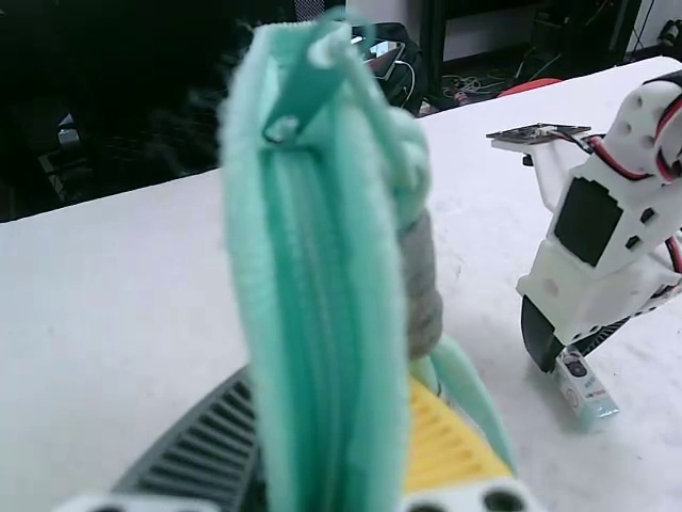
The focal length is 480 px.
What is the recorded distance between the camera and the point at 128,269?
378 mm

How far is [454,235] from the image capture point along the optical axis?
390mm

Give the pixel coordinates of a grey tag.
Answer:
(421, 289)

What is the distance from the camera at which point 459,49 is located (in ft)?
6.91

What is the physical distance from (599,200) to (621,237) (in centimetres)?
1.7

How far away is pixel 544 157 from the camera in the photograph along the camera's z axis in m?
0.24

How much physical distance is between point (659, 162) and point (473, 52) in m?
2.19

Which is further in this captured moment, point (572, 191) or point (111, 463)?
point (111, 463)

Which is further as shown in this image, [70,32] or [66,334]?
[70,32]

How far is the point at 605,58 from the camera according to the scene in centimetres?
178.8

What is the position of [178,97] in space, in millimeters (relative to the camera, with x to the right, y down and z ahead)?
(-240, -234, 707)

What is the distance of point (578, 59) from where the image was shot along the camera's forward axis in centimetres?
182.8

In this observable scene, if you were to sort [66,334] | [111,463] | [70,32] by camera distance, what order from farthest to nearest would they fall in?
[70,32] → [66,334] → [111,463]

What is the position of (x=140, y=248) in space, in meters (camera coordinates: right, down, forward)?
(-0.166, -0.008, 0.398)

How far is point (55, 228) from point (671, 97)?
0.44m

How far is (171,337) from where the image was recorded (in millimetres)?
324

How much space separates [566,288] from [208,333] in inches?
8.74

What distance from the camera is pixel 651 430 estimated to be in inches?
10.15

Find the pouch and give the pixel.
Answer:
[321,300]
